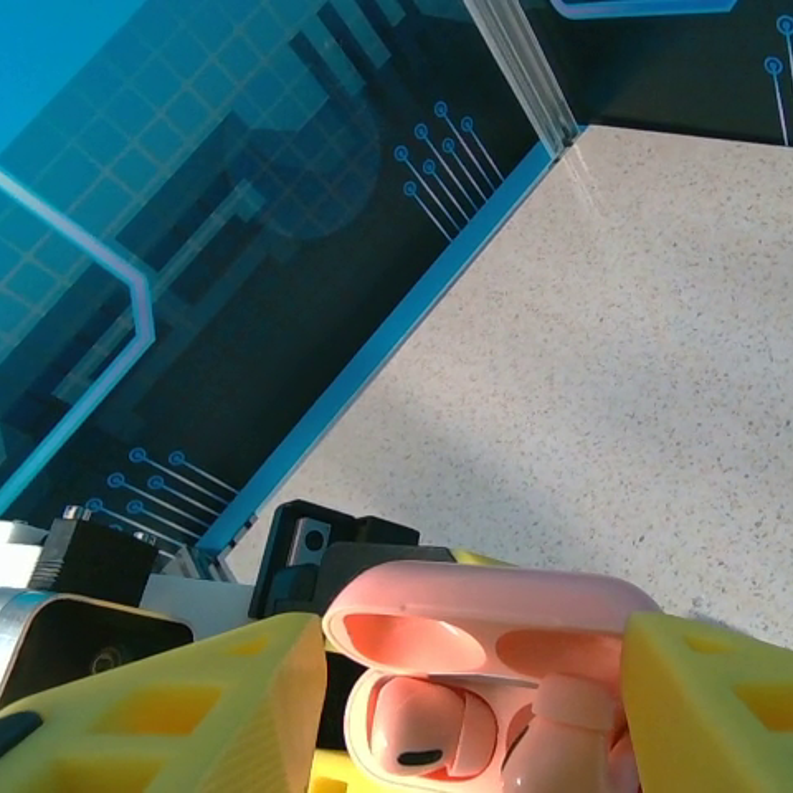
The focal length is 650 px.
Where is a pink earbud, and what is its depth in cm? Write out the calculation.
Position in the image: (432, 727)
Edge pixels: (372, 725), (496, 729)
Span in pixels = sqrt((496 - 372)^2 + (729 - 725)^2) = 124 px
Real span ≈ 2.1 cm
Distance from the camera = focal length * real span / span in pixels = 650 * 2.1 / 124 = 11.0 cm
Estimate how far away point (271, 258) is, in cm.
73.0
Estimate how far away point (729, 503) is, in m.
0.482
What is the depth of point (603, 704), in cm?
9.8
